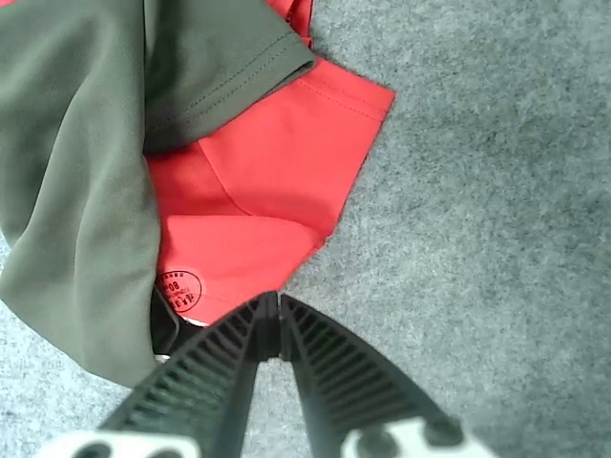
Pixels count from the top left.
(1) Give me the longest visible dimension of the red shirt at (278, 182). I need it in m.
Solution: 0.135 m
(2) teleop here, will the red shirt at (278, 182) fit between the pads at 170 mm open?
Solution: yes
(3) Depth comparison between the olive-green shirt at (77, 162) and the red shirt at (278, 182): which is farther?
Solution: the red shirt
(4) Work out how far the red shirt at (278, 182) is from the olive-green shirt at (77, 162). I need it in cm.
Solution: 9.9 cm
